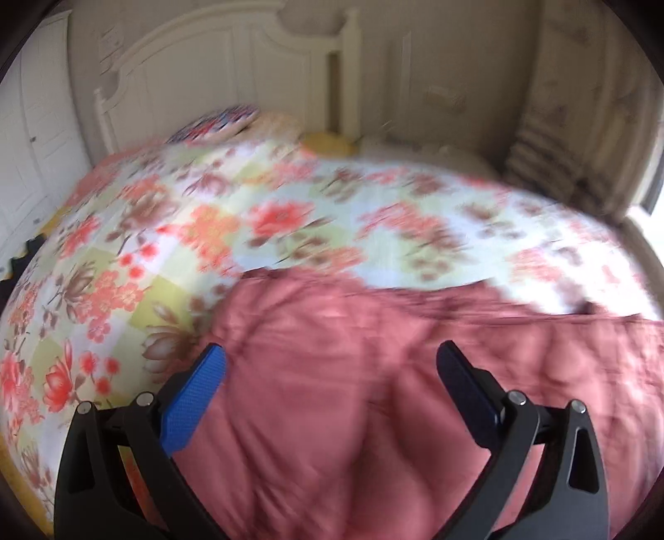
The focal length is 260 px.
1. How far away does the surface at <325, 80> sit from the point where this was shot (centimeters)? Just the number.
75.6
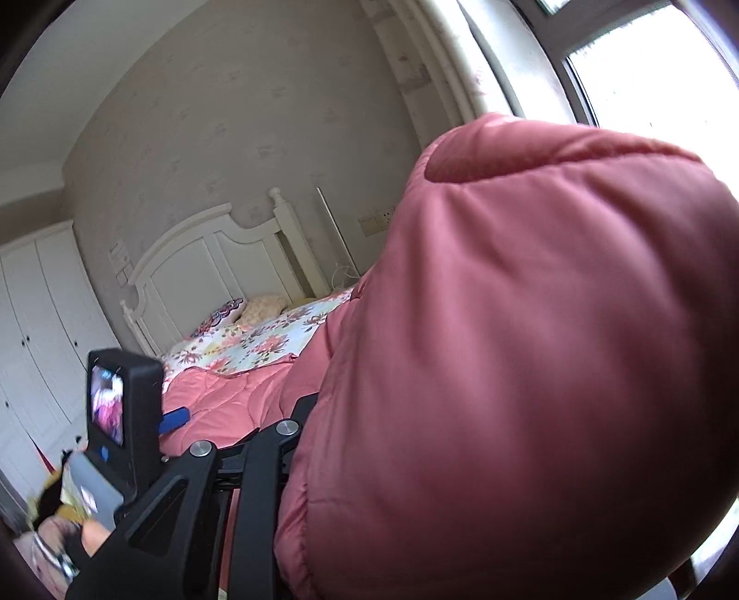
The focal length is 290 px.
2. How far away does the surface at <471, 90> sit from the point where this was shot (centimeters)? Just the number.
45.8
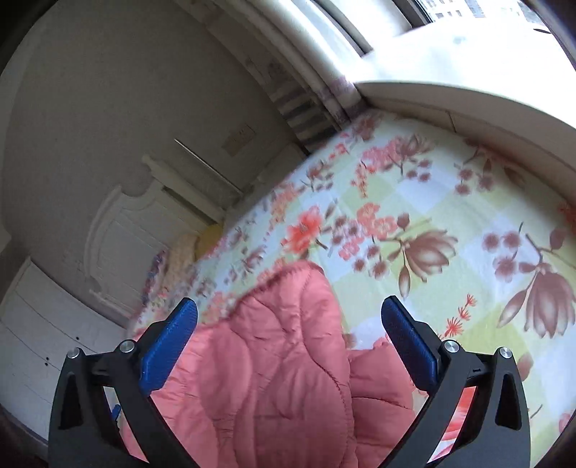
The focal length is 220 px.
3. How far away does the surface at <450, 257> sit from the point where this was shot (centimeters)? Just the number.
15.4
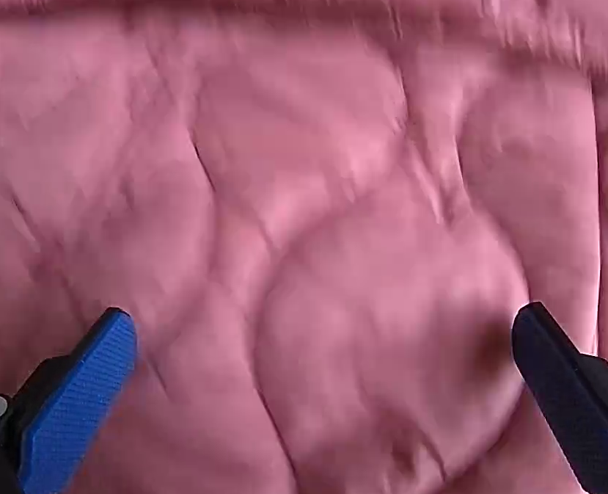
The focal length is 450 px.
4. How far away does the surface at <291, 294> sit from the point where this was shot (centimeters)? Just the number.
12.6
